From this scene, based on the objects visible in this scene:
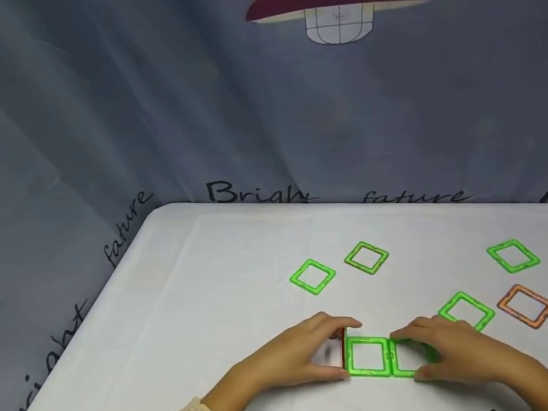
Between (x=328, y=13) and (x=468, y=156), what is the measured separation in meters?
0.315

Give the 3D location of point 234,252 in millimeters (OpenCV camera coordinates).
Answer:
(-66, 91, 608)

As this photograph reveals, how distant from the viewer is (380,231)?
1.937 ft

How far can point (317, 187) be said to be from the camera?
0.636 meters

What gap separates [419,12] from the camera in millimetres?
393

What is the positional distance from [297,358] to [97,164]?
0.459 metres

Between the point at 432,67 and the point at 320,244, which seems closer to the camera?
the point at 432,67

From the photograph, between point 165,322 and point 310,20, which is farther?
point 165,322

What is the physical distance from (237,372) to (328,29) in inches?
17.69

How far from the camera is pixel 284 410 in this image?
40.2 centimetres

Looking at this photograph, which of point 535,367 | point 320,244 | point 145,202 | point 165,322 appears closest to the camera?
point 535,367

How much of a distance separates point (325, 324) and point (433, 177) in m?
0.339

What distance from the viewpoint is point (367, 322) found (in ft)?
1.524

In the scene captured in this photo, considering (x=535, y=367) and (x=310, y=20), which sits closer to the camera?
(x=535, y=367)

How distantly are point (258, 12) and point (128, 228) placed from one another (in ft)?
1.583

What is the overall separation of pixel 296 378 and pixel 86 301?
38.0cm

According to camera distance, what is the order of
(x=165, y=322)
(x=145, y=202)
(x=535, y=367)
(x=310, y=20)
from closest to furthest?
(x=535, y=367)
(x=310, y=20)
(x=165, y=322)
(x=145, y=202)

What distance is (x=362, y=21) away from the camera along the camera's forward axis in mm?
409

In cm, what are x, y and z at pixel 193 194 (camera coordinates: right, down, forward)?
(-15.7, -2.3, 71.8)

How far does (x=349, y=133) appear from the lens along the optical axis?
20.75 inches

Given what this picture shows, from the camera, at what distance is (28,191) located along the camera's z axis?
48.6 cm

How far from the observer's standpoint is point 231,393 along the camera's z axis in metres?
0.365

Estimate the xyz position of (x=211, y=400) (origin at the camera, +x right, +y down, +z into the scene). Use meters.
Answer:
(-0.066, 0.231, 0.367)
